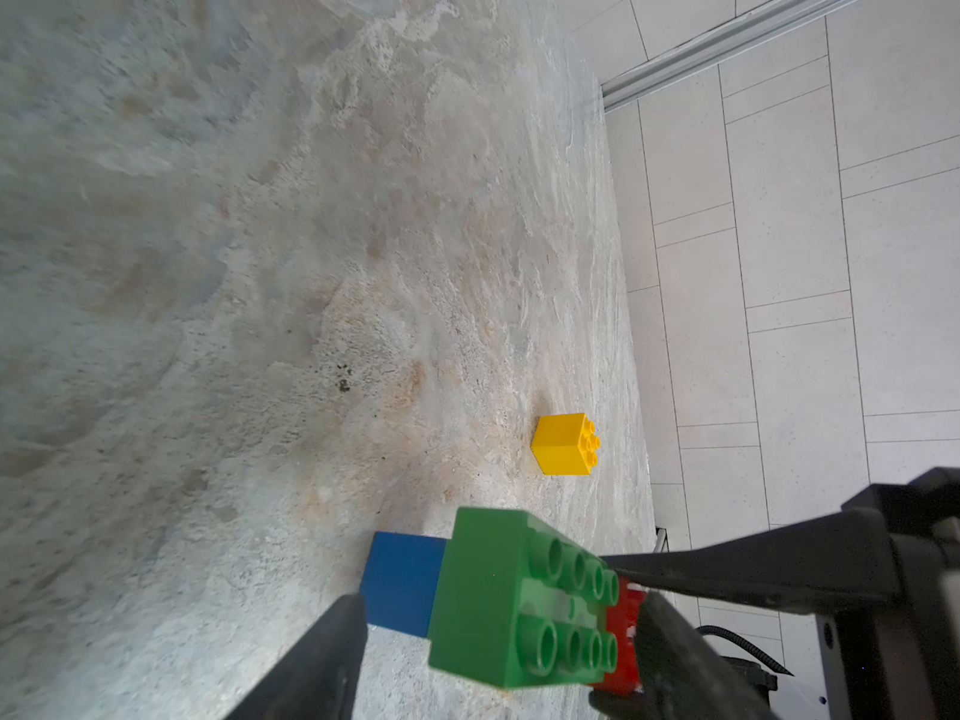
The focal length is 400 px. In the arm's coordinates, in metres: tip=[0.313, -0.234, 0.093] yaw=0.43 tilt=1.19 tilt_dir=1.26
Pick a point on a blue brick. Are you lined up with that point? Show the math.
Blue brick: at (402, 585)
Going straight down, the gripper lands at: (500, 606)
Gap right in the image ≈ 0.028 m, after correcting for the viewing angle (in raw pixels, the point is left of the landing spot)
Gap up in the image ≈ -0.004 m
Image right, in the arm's axes = (cos(yaw), sin(yaw)) = (cos(0.43), sin(0.43)) = (0.909, 0.417)
Image up, in the arm's axes = (-sin(yaw), cos(yaw)) = (-0.417, 0.909)
Move = gap right * image right + gap up * image up = 0.028 * (0.909, 0.417) + (-0.004) * (-0.417, 0.909) = (0.027, 0.008) m
Goal = tip + move = (0.313, -0.234) + (0.027, 0.008) = (0.340, -0.226) m
Distance to move = sqrt(0.027^2 + 0.008^2) = 0.028 m
Lined up (within 0.02 m)? 0.028 >= 0.02, so no
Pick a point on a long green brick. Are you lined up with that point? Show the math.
Long green brick: at (502, 598)
Going straight down, the gripper lands at: (500, 606)
Gap right in the image ≈ -0.016 m
Gap up in the image ≈ 0.005 m
Image right, in the arm's axes = (cos(yaw), sin(yaw)) = (cos(0.43), sin(0.43)) = (0.909, 0.417)
Image up, in the arm's axes = (-sin(yaw), cos(yaw)) = (-0.417, 0.909)
Move = gap right * image right + gap up * image up = -0.016 * (0.909, 0.417) + 0.005 * (-0.417, 0.909) = (-0.017, -0.002) m
Goal = tip + move = (0.313, -0.234) + (-0.017, -0.002) = (0.296, -0.236) m
Distance to move = sqrt((-0.017)^2 + (-0.002)^2) = 0.017 m
Lined up (within 0.02 m)? 0.017 < 0.02, so yes
